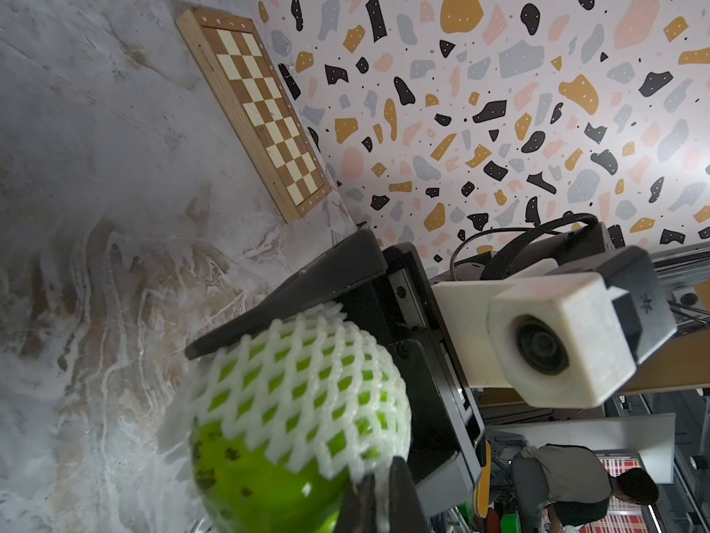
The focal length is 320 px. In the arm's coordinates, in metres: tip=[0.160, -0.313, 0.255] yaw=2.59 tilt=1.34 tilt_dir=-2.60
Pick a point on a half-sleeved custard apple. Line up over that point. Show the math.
Half-sleeved custard apple: at (259, 489)
Where the gripper would land: (28, 494)
Error right in the image: about -0.020 m (measured parallel to the ground, though from here the point appears right of the landing spot)
Error up in the image: about -0.004 m
Image right, in the arm's axes = (cos(yaw), sin(yaw)) = (cos(2.59), sin(2.59)) = (-0.852, 0.524)
Image up, in the arm's axes = (-sin(yaw), cos(yaw)) = (-0.524, -0.852)
Move = error right * image right + error up * image up = -0.020 * (-0.852, 0.524) + (-0.004) * (-0.524, -0.852) = (0.019, -0.007) m
Target = tip + move = (0.160, -0.313) + (0.019, -0.007) = (0.179, -0.320) m
Length of the move = sqrt(0.019^2 + (-0.007)^2) = 0.02025 m
Lined up before moving (within 0.02 m)? 0.02025 >= 0.02, so no
